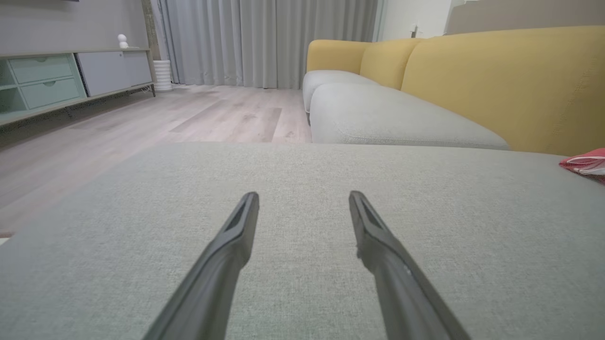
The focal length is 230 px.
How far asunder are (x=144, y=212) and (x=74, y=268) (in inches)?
3.06

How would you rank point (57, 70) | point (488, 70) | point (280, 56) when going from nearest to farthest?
point (488, 70) < point (57, 70) < point (280, 56)

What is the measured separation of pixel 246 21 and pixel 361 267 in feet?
12.402

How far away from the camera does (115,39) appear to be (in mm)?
2253

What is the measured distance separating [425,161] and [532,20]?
116.2cm

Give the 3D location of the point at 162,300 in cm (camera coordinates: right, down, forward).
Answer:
(-10.4, 8.9, 16.9)

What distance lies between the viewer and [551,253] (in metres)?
0.214

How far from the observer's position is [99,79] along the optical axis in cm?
177.5

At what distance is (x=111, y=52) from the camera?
1.868 metres

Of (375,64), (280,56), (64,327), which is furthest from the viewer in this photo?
(280,56)

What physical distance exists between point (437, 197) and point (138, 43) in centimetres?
344.0

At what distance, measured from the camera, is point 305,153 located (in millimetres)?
405

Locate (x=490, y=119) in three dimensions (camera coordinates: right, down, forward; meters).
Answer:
(0.678, -0.222, 0.810)

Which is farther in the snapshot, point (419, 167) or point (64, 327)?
point (419, 167)

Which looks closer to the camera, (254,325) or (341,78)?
(254,325)

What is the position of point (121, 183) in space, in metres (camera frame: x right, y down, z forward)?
(-0.249, 0.004, 0.313)

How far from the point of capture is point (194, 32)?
317.2cm

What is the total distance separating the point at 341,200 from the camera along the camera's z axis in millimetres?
275

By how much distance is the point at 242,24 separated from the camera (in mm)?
3130

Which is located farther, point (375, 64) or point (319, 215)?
point (375, 64)

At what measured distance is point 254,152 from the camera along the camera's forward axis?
0.408 m

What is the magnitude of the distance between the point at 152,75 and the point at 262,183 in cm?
294.3
